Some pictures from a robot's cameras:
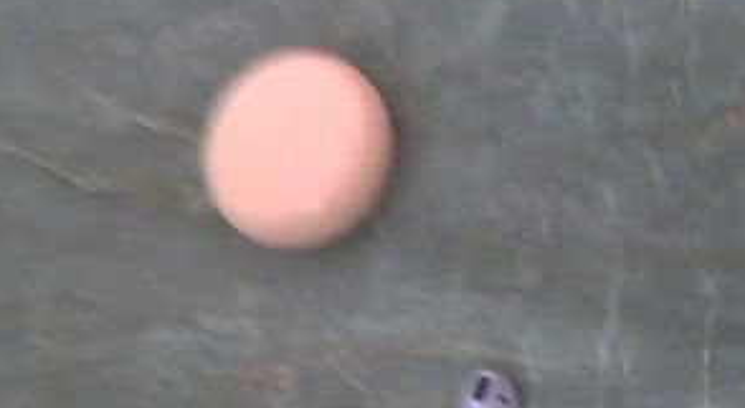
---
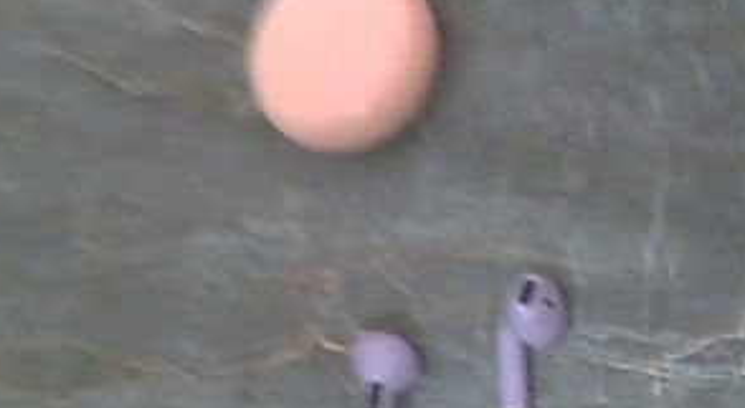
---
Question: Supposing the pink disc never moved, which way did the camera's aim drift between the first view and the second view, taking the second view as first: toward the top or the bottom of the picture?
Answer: the top

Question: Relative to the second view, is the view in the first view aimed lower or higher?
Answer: higher

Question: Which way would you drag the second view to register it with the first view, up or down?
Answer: down

